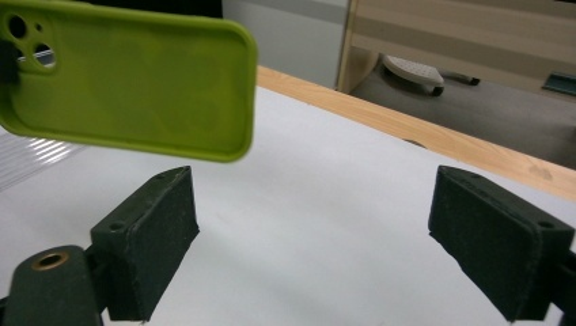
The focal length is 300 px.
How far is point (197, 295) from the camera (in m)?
0.214
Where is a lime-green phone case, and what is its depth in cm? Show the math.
Location: (144, 86)
Edge pixels: (20, 65), (253, 94)
Size in the image = √((253 - 20)² + (94 - 65)²) = 235 px
Physical size ≈ 13.3 cm
Depth = focal length × physical size / size in the image = 300 × 13.3 / 235 = 17.0 cm
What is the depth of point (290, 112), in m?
0.402
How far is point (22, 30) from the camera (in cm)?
16.1
